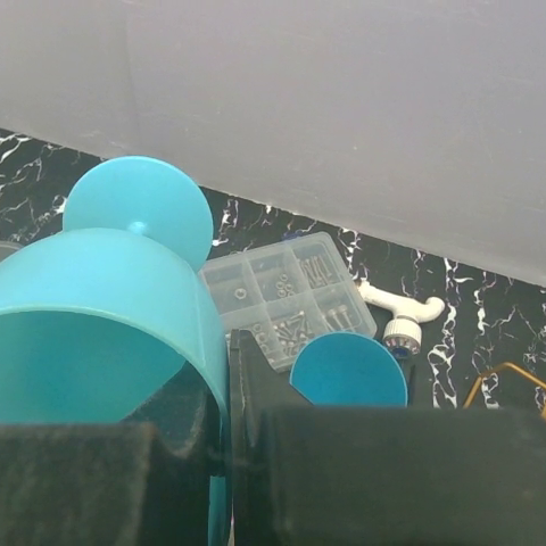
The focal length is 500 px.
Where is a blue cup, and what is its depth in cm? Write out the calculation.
Position in the image: (345, 374)
Opposite edges: (292, 369), (400, 369)
Size in pixels = 400 - 292 = 108 px
Physical size ≈ 7.7 cm
Distance = focal length · physical size / size in pixels = 500 · 7.7 / 108 = 35.6 cm
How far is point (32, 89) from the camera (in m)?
0.615
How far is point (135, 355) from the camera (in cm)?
16.3
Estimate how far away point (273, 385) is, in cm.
9.6
